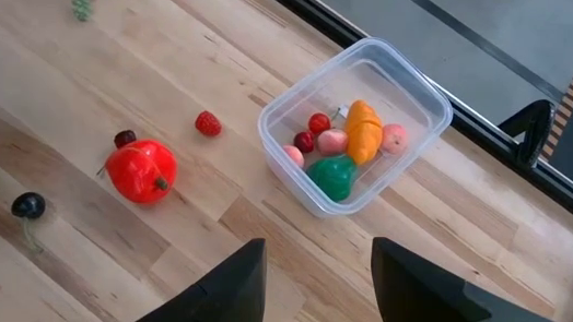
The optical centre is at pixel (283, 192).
> Estimate the small red berry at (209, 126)'s position minus the fingertip point, component-wise along the camera axes x right, y down, z forward, in inches.
(-3.8, -3.4, 10.3)
